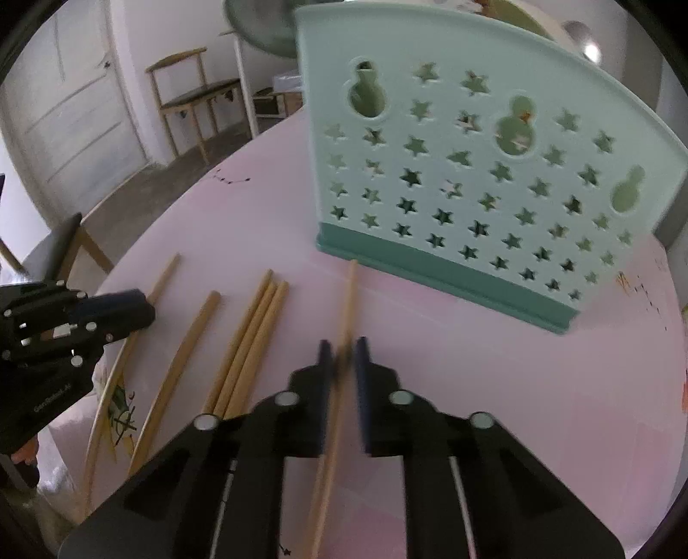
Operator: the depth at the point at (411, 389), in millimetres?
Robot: roughly 119 mm
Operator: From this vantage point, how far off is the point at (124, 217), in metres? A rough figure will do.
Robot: roughly 1.03 m
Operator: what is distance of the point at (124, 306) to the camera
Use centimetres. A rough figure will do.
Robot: roughly 12 cm
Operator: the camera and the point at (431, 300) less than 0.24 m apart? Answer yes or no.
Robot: yes
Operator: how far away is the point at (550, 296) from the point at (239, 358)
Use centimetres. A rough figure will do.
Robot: roughly 18 cm
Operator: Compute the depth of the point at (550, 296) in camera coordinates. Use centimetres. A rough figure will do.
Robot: roughly 12 cm
